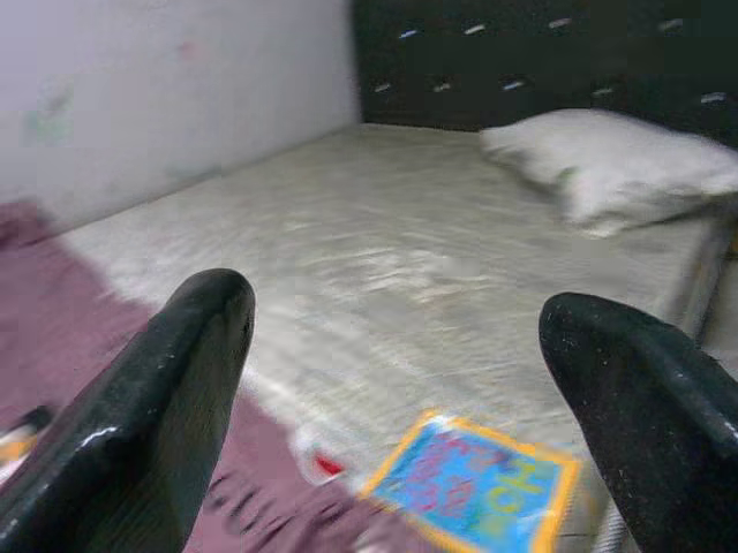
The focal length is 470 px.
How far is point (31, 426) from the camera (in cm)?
61.2
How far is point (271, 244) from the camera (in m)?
1.044
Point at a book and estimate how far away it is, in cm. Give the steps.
Pixel: (472, 483)
Edge pixels: (384, 461), (564, 521)
Apparent size = √((564 - 384)² + (521 - 461)²) = 190 px
Actual size ≈ 19.1 cm
Distance = focal length · actual size / apparent size = 470 · 19.1 / 190 = 47.2 cm
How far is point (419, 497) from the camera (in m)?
0.481
